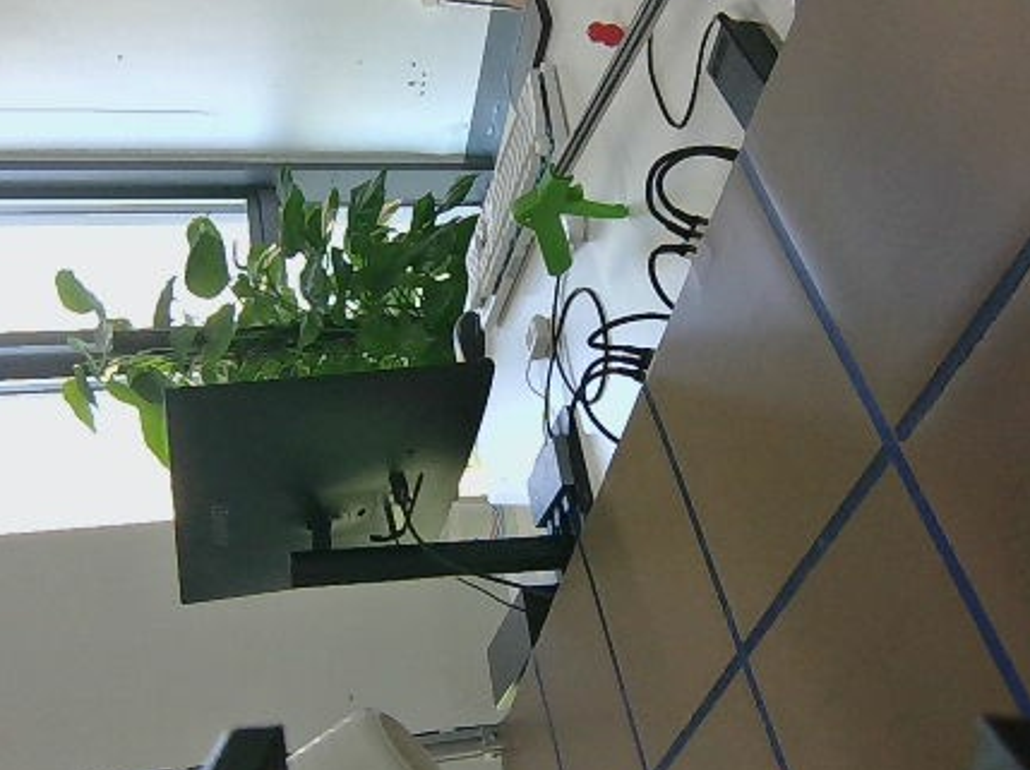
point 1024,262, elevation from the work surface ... 0 millimetres
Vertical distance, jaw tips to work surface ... 289 millimetres
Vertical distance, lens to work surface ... 344 millimetres
